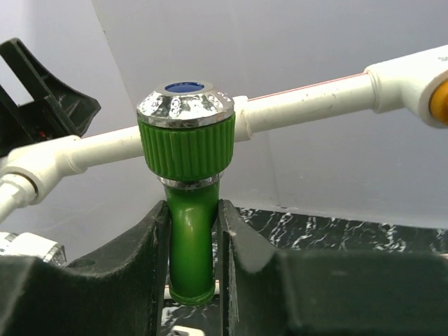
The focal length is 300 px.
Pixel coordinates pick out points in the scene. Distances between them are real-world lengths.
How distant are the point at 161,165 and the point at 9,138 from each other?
0.22 metres

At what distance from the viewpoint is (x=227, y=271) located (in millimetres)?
78

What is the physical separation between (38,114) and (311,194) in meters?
0.59

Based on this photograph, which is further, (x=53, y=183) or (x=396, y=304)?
(x=53, y=183)

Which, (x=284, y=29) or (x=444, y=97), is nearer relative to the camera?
(x=444, y=97)

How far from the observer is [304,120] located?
218mm

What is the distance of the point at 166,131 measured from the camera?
0.354ft

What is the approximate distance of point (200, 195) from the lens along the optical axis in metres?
0.12

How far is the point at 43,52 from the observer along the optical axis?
2.140ft

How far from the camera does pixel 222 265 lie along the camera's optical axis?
0.10m

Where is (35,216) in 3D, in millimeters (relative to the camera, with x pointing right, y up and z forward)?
(-418, -106, 648)

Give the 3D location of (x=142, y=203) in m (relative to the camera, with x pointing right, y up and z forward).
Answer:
(-0.247, -0.110, 0.915)

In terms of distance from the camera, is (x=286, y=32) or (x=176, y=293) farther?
(x=286, y=32)

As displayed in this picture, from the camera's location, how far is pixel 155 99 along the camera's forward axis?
113 mm

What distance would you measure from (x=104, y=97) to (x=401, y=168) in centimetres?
71.1

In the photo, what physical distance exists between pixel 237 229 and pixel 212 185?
2.8 centimetres

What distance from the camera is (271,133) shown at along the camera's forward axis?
69.1 centimetres
